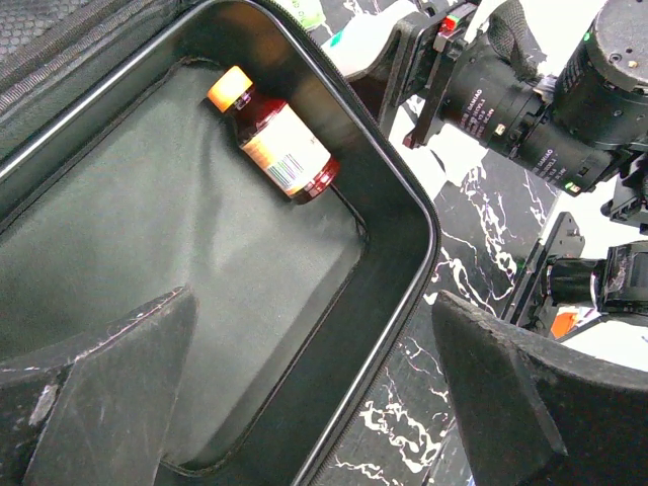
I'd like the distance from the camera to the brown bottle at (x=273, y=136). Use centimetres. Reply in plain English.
The depth of the brown bottle at (x=273, y=136) is 26.5 cm.
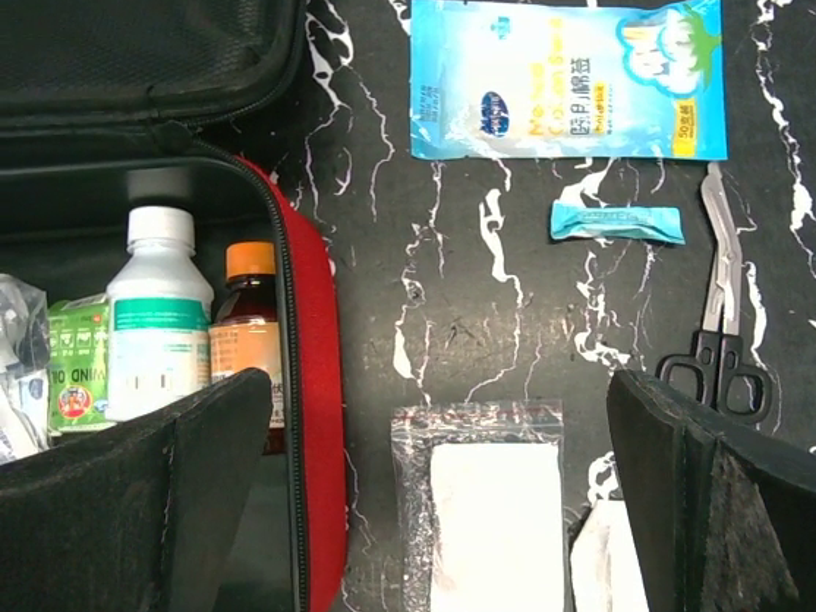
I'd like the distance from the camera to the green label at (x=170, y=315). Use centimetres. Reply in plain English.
The depth of the green label at (x=170, y=315) is 25.9 cm.
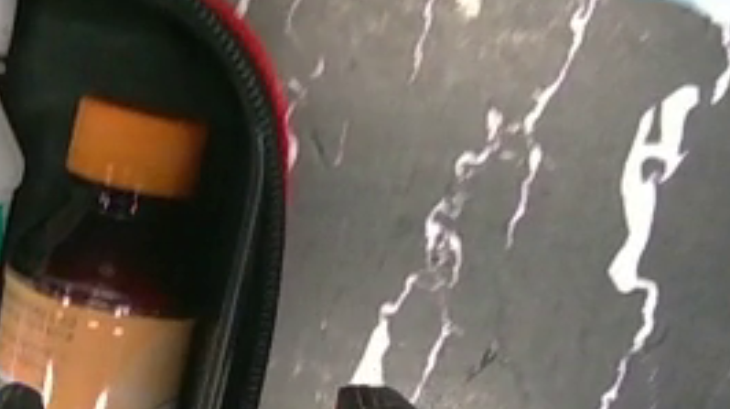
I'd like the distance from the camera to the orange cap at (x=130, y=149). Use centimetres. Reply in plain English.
The depth of the orange cap at (x=130, y=149) is 22.4 cm.
